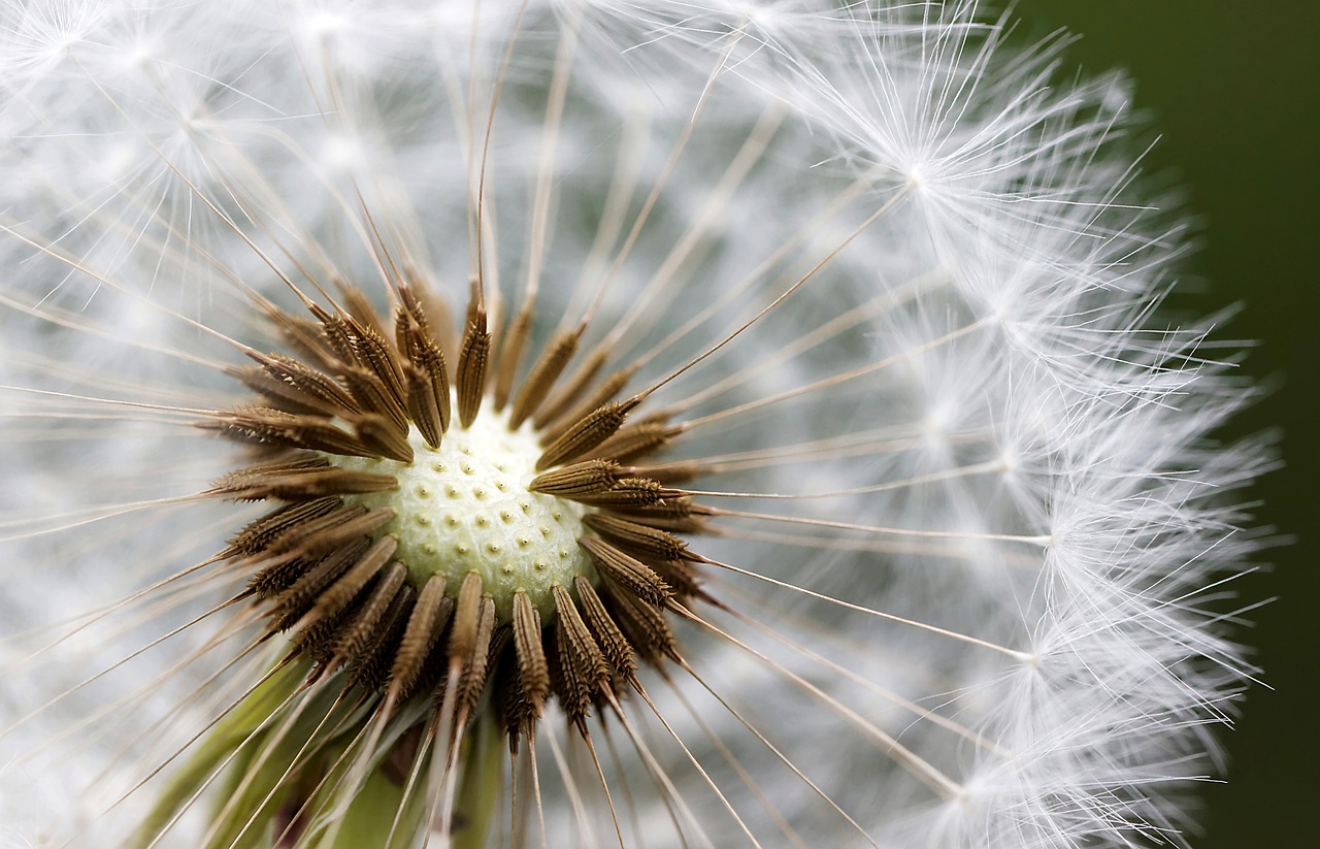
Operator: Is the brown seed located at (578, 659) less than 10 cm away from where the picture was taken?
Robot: Yep
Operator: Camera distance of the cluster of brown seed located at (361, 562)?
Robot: 4.5 cm from the camera.
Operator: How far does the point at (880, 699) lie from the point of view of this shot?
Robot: Roughly 6.0 cm.
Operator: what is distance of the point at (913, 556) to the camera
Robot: I'd say 6.0 cm.
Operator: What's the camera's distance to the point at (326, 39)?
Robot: I'd estimate 5.4 cm.
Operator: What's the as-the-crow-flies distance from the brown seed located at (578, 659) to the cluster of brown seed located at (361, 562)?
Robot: I get 0.6 cm.
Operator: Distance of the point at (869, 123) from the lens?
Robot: I'd estimate 5.4 cm.
